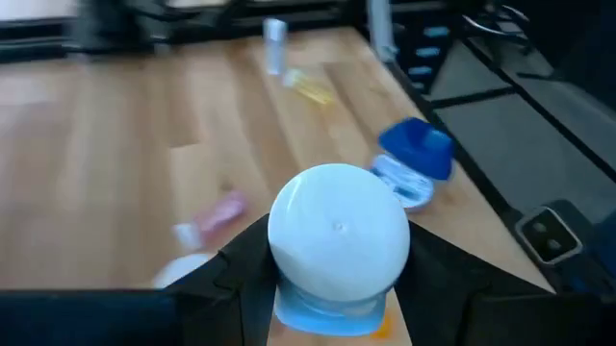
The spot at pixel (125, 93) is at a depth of 39.7 cm.
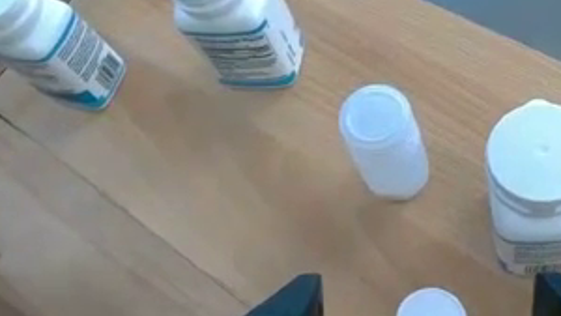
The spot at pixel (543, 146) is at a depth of 20.2 cm.
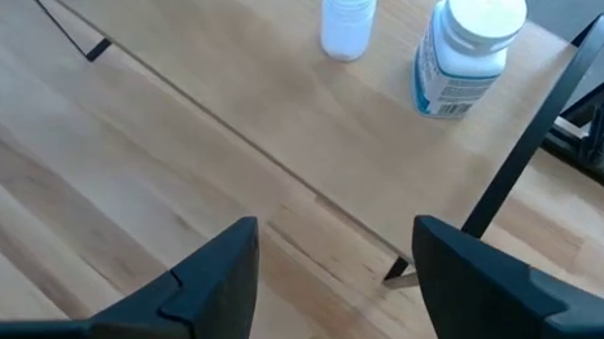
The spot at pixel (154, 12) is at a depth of 30.2 cm.
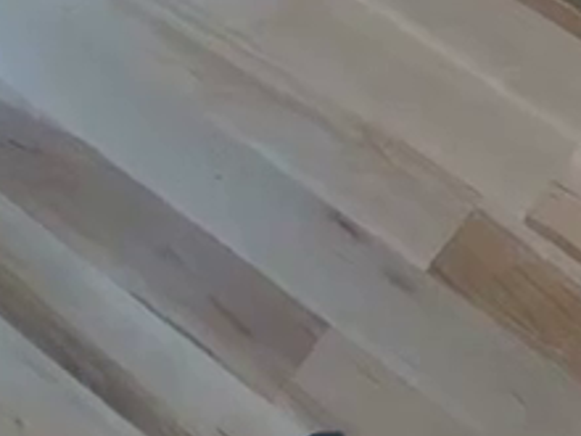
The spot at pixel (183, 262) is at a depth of 40.2 cm.
